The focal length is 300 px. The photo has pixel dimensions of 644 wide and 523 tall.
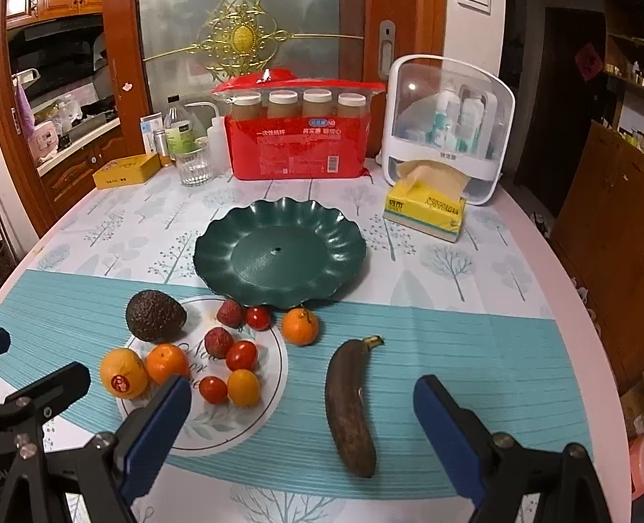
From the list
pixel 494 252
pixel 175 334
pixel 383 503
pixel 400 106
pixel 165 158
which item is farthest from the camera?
pixel 165 158

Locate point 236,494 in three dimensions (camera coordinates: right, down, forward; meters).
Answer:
(-0.072, 0.200, 0.191)

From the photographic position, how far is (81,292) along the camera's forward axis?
360mm

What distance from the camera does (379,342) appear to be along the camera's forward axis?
1.037 feet

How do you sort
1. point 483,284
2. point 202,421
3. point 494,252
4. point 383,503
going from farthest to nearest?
point 494,252, point 483,284, point 202,421, point 383,503

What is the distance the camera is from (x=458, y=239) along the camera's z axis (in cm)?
48.9

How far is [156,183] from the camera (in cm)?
63.8

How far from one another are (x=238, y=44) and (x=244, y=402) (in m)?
0.789

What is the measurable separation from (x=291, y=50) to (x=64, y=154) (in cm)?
133.3

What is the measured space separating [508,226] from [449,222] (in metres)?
0.203

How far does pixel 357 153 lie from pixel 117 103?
2.428 feet

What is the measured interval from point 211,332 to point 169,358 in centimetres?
5.4

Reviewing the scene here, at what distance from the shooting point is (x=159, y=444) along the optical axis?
0.074 metres

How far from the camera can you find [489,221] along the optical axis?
0.549 meters

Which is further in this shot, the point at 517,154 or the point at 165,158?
the point at 517,154

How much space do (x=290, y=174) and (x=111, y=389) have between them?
1.734 ft

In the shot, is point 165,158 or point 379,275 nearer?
point 379,275

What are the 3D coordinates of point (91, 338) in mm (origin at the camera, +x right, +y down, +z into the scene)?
(-307, 94, 300)

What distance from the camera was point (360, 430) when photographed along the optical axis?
0.220 meters

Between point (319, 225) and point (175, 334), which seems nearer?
point (175, 334)

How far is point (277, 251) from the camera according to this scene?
16.89 inches

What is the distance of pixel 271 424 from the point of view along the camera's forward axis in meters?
0.247

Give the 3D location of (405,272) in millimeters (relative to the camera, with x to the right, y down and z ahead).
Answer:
(120, 15, 416)
